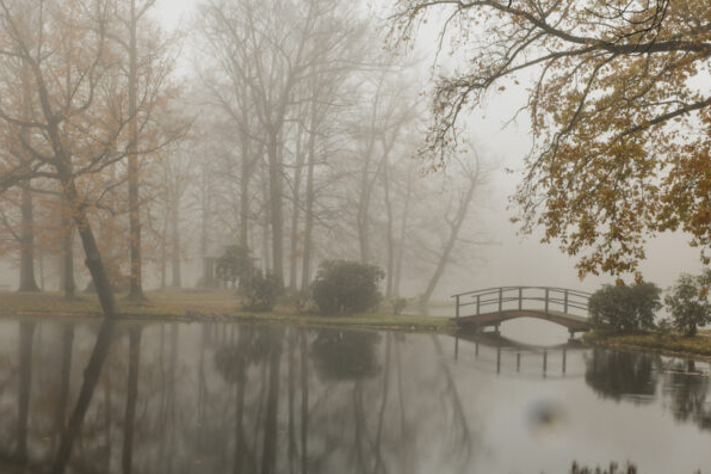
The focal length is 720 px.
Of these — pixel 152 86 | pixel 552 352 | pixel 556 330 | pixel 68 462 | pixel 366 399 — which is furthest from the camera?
pixel 556 330

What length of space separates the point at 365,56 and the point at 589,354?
2034 centimetres

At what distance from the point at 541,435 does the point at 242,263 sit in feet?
72.9

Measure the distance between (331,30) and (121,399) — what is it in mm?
26896

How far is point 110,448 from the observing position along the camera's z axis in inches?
319

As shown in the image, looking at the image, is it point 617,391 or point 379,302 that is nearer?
point 617,391

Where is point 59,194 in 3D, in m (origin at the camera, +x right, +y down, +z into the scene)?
(-10.45, -1.51, 25.23)

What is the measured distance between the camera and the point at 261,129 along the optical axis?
36249 millimetres

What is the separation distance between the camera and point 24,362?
1435 cm

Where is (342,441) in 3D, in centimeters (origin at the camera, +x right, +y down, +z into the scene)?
(-17, 265, 921)

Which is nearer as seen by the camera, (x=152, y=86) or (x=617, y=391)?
(x=617, y=391)

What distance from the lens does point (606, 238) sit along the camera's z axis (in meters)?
13.3

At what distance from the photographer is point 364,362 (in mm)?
17283

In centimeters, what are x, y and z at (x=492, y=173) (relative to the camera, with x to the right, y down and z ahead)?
(892, -408, 4879)

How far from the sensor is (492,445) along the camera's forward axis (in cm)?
940

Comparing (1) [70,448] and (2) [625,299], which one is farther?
(2) [625,299]

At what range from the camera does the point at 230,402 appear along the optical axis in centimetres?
1123

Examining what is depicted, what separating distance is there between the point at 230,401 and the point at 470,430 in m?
3.79

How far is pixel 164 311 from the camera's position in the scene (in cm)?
2841

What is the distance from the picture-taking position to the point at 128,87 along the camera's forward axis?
101ft

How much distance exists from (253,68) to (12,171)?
59.2 feet

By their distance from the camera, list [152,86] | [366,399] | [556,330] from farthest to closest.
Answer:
[556,330]
[152,86]
[366,399]

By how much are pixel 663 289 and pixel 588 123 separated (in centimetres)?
1385
